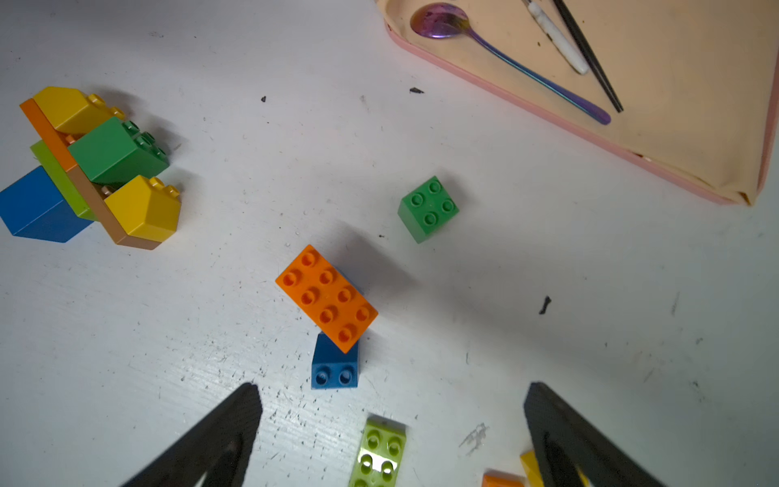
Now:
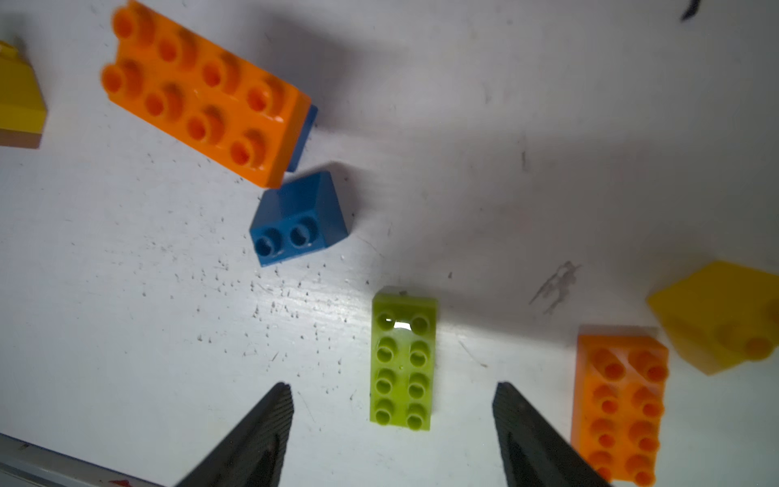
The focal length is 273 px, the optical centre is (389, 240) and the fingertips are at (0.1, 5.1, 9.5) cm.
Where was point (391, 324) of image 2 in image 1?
[375, 444]
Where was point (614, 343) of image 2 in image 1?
[503, 483]
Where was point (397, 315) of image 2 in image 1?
[379, 437]
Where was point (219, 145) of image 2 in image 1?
[333, 327]
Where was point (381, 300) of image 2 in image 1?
[370, 424]
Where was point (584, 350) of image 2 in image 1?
[486, 486]
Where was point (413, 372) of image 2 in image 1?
[380, 485]
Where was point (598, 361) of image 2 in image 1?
out of view
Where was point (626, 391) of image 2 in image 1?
out of view
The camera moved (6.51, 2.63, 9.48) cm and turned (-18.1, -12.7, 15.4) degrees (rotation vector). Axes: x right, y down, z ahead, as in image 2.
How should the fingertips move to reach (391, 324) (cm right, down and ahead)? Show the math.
In image 1: (375, 444)
Lens distortion: small
Corrected for the turn = (375, 444) rotated by (18.1, 12.7, -15.4) degrees = (471, 326)
Shift in x = 471 - 391 = 80 px
Pixels from centre = 471 - 389 = 82 px
Depth = (focal length * move right - pixels from centre * move ahead) / shift = (273 * 6.51 - 82 * 9.48) / 80 = (1777.23 - 777.36) / 80 = 999.87 / 80 = 12.5 cm
Right of the camera: about 0.1 cm
Down from the camera: about 3.6 cm
Offset = (right, down, depth) - fingertips = (0.1, 3.6, 12.5) - (0.1, 5.1, 9.5) = (0.0, -1.5, 3.0) cm
Between the fingers? no
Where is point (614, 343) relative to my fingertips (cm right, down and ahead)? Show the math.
In image 1: (503, 483)
Lens distortion: small, but non-square pixels can throw off triangulation
Depth by eye: about 12.2 cm
Right of the camera: about 10.1 cm
Down from the camera: about 4.3 cm
Offset = (right, down, depth) - fingertips = (10.1, 4.3, 12.2) - (0.1, 5.1, 9.5) = (10.0, -0.8, 2.7) cm
Between the fingers? no
